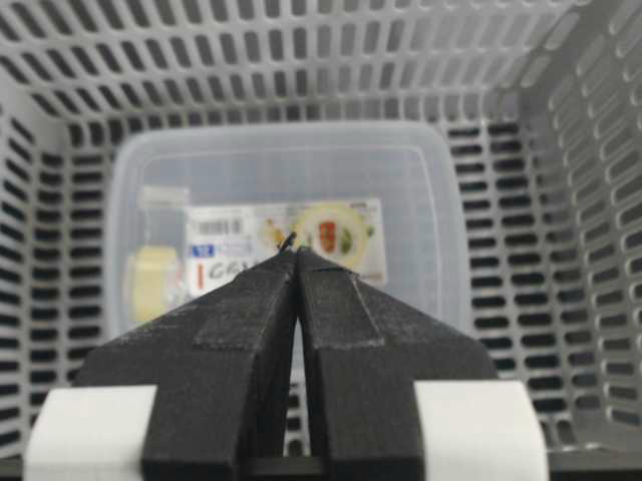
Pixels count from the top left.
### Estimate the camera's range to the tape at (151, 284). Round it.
13 inches

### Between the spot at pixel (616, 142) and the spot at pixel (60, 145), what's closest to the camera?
the spot at pixel (616, 142)

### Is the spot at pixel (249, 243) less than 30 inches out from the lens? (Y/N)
Y

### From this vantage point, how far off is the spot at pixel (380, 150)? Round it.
15 inches

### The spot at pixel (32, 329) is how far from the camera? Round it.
17 inches

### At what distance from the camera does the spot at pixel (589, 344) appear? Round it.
17 inches

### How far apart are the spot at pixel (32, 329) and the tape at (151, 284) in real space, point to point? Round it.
6 inches

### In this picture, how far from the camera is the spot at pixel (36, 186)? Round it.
18 inches

